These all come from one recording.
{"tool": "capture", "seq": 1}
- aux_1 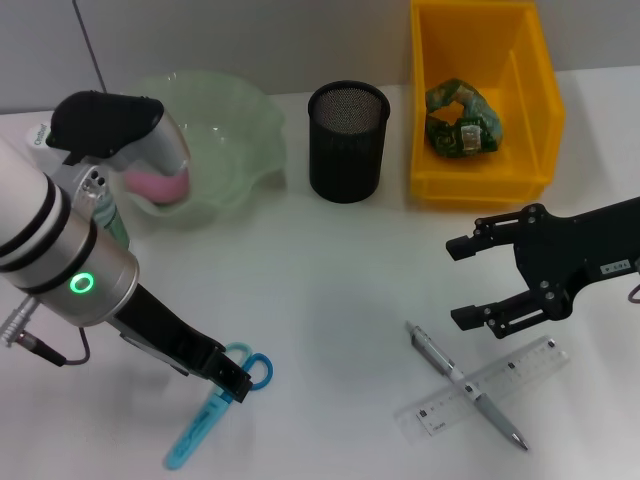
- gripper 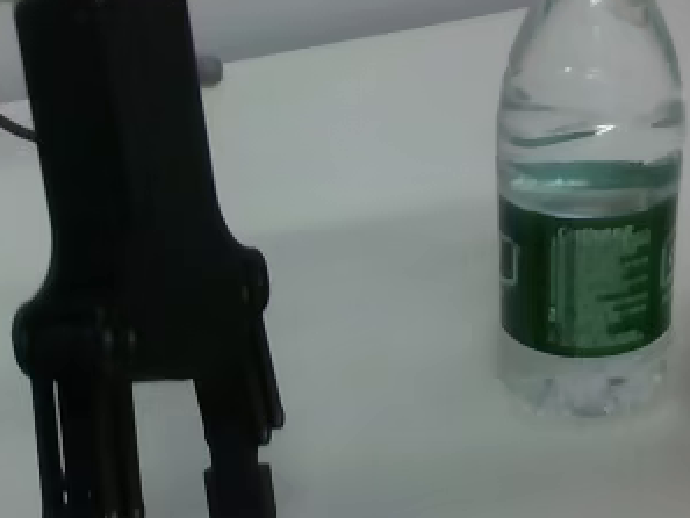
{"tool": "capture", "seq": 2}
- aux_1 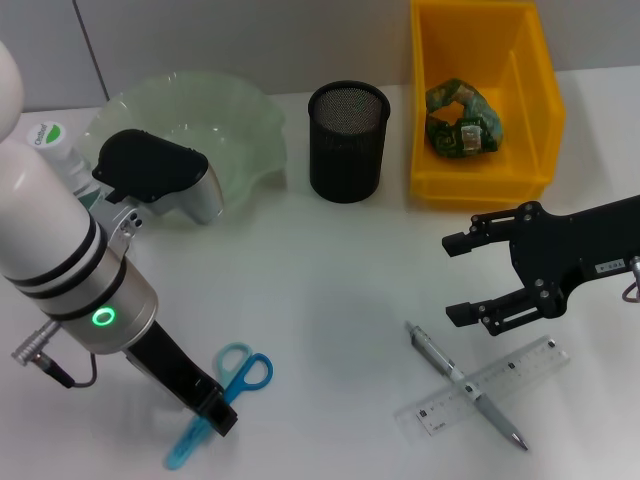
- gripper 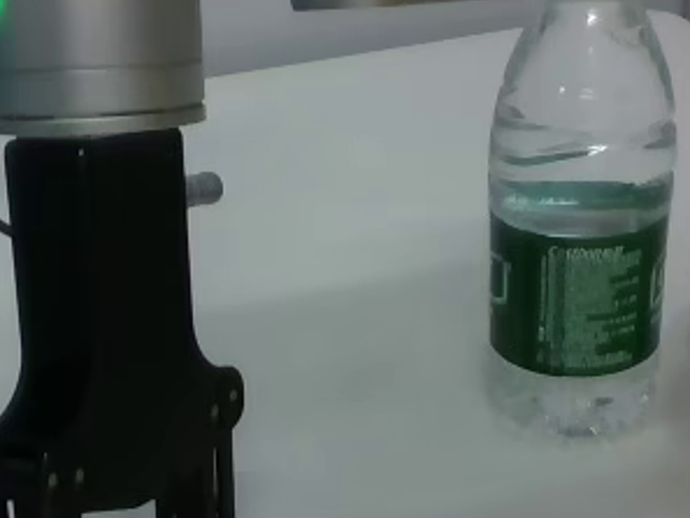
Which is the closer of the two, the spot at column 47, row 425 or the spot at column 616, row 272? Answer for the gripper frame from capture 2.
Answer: spot at column 47, row 425
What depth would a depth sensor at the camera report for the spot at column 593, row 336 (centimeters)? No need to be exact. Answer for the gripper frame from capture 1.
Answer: 49
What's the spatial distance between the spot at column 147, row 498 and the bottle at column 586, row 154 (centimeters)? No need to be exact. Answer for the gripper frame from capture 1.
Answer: 19
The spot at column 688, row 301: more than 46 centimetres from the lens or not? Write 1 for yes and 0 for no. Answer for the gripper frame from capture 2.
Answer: 1
